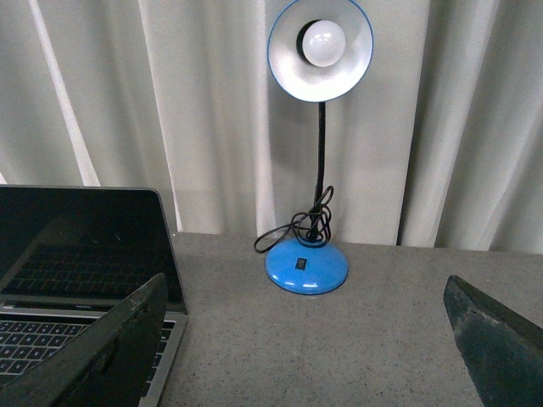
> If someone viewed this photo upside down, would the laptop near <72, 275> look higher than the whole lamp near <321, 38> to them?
yes
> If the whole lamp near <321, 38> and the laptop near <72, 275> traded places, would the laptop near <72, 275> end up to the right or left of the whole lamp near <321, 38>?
right
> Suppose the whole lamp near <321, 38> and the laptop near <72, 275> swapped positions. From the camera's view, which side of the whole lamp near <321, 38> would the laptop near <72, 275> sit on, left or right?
right
